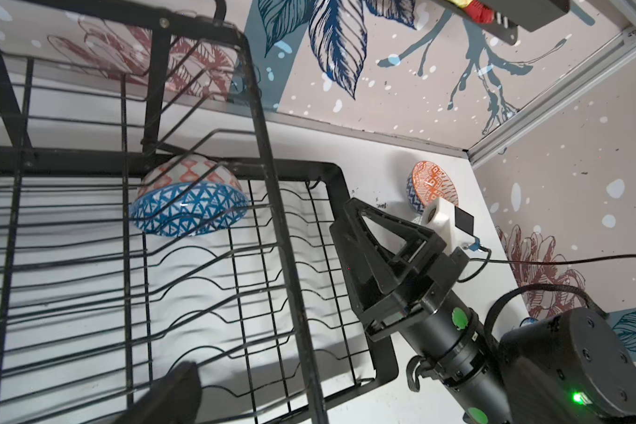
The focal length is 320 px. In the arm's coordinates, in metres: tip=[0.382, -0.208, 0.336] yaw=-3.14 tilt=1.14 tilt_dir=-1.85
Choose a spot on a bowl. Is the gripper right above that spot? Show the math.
Bowl: at (184, 203)
Spot straight below the gripper: (191, 410)
Error right in the image: about -0.060 m
Error up in the image: about 0.157 m
Image right, in the arm's axes = (cos(yaw), sin(yaw)) = (cos(-3.14), sin(-3.14)) = (-1.000, -0.002)
Image up, in the arm's axes = (-sin(yaw), cos(yaw)) = (0.002, -1.000)
Move = error right * image right + error up * image up = -0.060 * (-1.000, -0.002) + 0.157 * (0.002, -1.000) = (0.060, -0.157) m
Goal = tip + move = (0.382, -0.208) + (0.060, -0.157) = (0.442, -0.365) m
Distance to move = sqrt(0.060^2 + (-0.157)^2) = 0.168 m
Lined up (within 0.02 m)? 0.168 >= 0.02, so no
